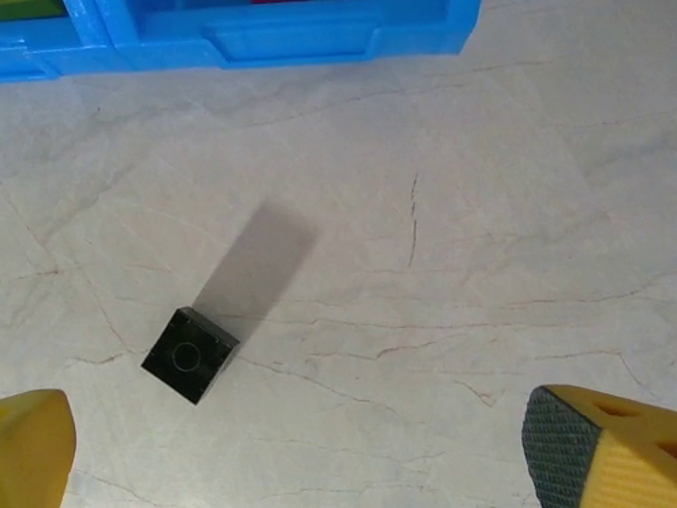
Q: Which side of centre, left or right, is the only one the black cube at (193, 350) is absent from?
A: right
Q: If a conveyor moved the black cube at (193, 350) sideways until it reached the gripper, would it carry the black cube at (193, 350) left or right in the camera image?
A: right
